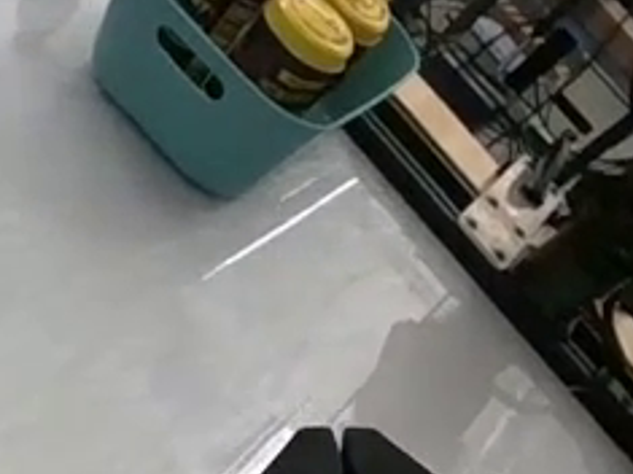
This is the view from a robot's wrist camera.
Q: check: width of the small jar at pixel (292, 55) < 0.03 meters?
A: No.
Q: Need depth of the small jar at pixel (292, 55) from the camera. In m, please. No need to be exact.
A: Approx. 0.43 meters.
